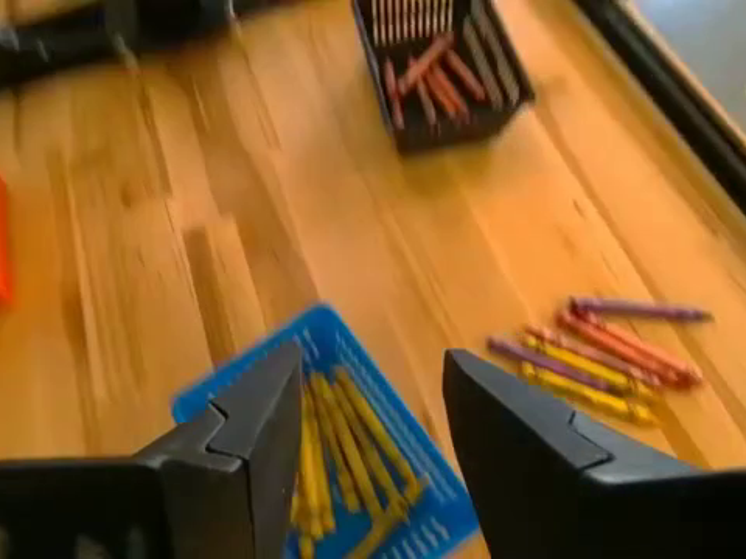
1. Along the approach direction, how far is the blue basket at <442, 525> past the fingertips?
4.6 inches.
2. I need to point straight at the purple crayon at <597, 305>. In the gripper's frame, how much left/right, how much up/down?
Right 6.7 inches; down 3.3 inches.
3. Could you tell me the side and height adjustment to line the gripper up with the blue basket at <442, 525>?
Right 1.8 inches; down 6.7 inches.
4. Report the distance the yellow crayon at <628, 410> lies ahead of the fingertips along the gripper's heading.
6.9 inches.
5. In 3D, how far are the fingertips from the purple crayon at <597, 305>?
11.6 inches.
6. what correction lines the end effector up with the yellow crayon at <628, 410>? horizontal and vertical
Right 6.9 inches; down 5.3 inches.
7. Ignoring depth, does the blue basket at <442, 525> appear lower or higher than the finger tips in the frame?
Lower.
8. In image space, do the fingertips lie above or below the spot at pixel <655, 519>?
Above.
